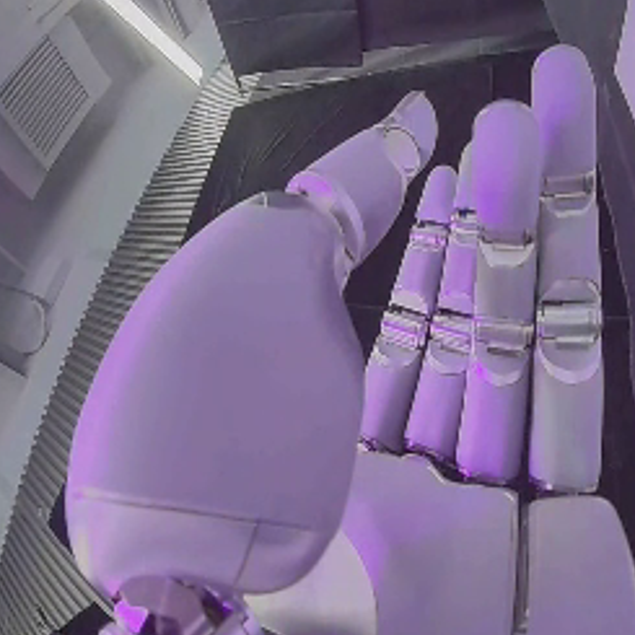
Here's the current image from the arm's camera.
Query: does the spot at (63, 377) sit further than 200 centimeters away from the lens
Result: No
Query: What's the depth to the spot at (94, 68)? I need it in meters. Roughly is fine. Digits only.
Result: 1.61
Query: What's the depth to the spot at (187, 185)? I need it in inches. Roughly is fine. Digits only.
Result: 52
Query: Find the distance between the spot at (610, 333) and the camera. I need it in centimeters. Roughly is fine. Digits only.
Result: 60
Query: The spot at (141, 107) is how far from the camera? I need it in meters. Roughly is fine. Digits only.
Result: 1.83
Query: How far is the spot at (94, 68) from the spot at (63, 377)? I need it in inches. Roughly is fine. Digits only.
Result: 57
